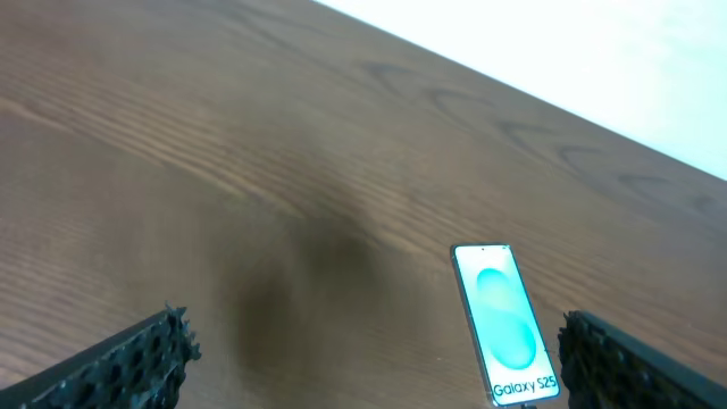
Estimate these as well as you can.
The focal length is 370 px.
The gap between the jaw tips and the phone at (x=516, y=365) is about 11.0 inches.
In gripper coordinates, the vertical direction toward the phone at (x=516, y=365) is down.
